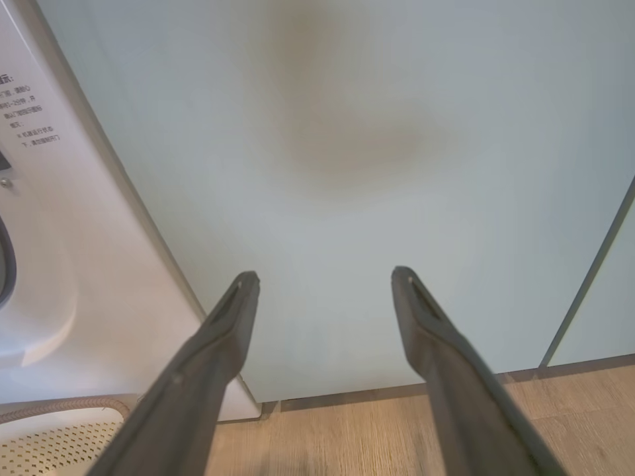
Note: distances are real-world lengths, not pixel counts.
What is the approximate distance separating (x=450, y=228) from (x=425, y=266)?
0.047 metres

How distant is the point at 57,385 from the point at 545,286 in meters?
0.616

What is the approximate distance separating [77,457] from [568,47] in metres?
0.773

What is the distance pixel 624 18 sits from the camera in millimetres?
195

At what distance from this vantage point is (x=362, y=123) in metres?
0.228

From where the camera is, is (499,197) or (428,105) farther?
(499,197)

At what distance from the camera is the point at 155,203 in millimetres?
258

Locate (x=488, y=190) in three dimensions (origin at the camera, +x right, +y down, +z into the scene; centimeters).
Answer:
(14.2, -3.9, 26.9)

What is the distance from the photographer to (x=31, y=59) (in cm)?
19.2

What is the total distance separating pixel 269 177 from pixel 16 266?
0.279 metres

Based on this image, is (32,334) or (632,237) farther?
(32,334)

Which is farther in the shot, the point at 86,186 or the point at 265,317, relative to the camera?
the point at 265,317

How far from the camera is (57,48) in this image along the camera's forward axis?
191mm

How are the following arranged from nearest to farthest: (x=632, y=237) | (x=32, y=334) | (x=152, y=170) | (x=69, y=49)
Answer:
(x=69, y=49) → (x=152, y=170) → (x=632, y=237) → (x=32, y=334)

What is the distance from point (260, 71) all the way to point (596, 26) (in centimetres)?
21.9

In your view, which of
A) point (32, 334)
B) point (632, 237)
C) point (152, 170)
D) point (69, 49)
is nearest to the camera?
point (69, 49)

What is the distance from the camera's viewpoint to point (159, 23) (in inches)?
7.28

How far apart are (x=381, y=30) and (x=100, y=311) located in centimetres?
35.8

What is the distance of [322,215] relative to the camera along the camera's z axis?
27.5 cm

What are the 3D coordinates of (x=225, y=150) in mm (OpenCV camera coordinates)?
(-66, -63, 234)

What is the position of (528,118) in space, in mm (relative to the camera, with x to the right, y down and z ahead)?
(155, -88, 232)

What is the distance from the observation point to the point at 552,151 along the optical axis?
9.83 inches

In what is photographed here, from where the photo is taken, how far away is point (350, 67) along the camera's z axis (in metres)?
0.205
